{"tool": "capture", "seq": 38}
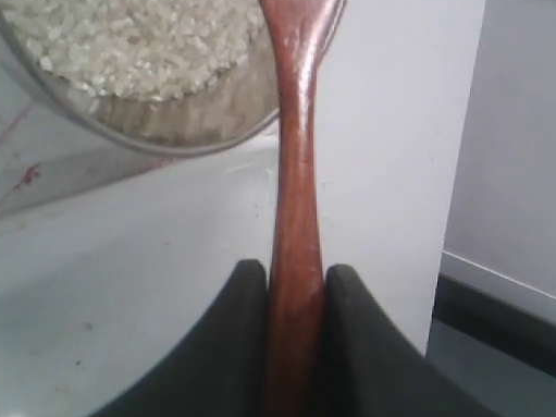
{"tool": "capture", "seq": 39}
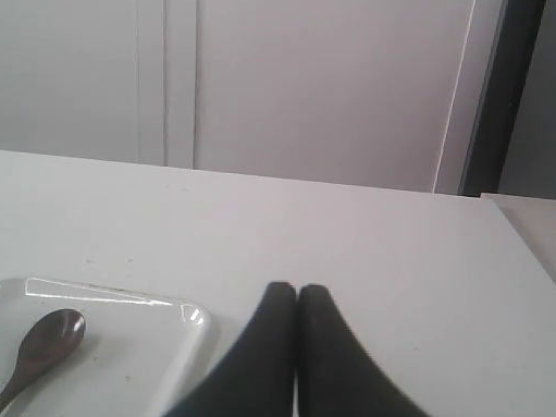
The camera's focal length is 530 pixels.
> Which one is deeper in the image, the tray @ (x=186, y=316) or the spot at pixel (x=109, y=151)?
The spot at pixel (x=109, y=151).
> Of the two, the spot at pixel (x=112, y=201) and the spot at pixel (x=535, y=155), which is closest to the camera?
The spot at pixel (x=112, y=201).
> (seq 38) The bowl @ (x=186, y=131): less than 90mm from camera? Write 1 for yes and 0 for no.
0
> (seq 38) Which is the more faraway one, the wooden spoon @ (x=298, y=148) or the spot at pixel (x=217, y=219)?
The spot at pixel (x=217, y=219).
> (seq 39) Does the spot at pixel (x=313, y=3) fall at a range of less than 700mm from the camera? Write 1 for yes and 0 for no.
0
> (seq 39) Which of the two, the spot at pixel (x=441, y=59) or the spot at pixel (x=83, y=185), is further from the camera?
The spot at pixel (x=441, y=59).
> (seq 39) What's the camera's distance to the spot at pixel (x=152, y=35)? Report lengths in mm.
About 1056mm.
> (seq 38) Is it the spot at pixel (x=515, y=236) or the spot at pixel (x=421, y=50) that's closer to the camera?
The spot at pixel (x=421, y=50).
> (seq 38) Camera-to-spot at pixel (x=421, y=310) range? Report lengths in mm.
About 597mm.
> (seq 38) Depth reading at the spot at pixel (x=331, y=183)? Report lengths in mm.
About 363mm.
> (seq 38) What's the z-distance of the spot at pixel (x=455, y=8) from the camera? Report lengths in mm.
About 454mm.
